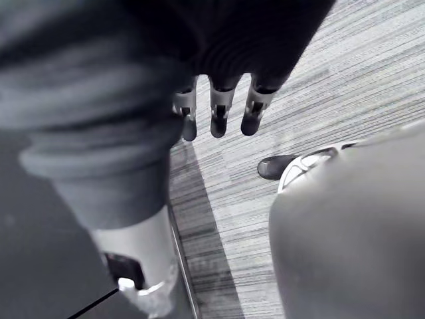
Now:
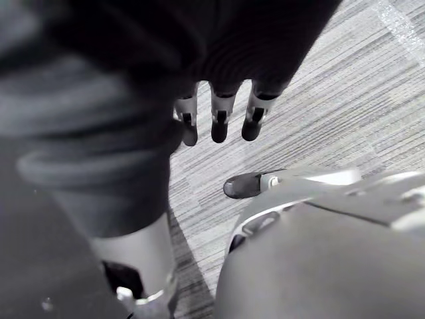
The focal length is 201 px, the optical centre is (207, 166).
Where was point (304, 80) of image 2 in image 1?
[369, 62]
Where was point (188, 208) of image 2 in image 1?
[219, 181]
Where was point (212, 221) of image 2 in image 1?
[240, 197]
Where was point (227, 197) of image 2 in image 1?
[259, 176]
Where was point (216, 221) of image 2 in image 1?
[244, 198]
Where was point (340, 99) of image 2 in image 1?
[407, 88]
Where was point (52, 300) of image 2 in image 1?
hidden
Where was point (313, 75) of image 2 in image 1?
[380, 57]
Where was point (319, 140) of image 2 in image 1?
[373, 131]
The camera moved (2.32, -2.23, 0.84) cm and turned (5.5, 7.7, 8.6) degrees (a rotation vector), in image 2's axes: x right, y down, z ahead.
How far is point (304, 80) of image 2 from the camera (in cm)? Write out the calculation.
In image 1: (369, 62)
Lens distortion: small
Corrected for the turn = (369, 62) rotated by (-5.5, -7.7, -8.6) degrees = (310, 75)
Disparity in x = 310 - 304 = 6 px, too small to triangulate
Depth ≈ 57.8 cm
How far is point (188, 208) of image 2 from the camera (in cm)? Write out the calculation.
In image 1: (219, 181)
Lens distortion: small
Corrected for the turn = (219, 181) rotated by (-5.5, -7.7, -8.6) degrees = (196, 201)
Disparity in x = 196 - 188 = 8 px, too small to triangulate
Depth ≈ 63.4 cm
